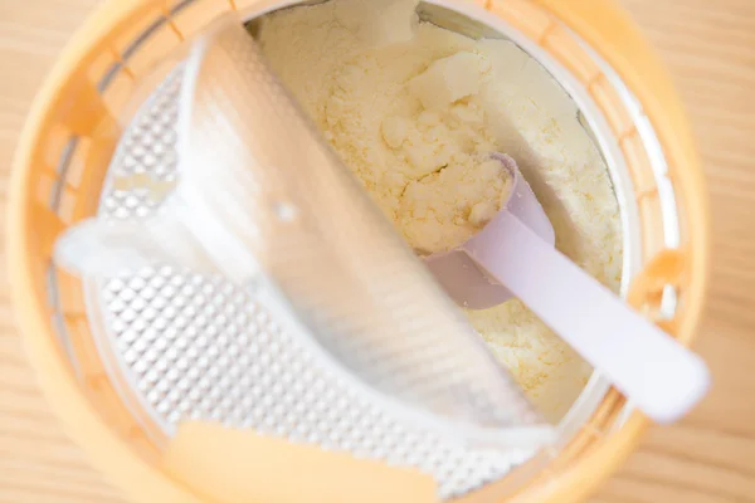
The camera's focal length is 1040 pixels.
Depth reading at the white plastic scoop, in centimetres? approx. 21.6 cm
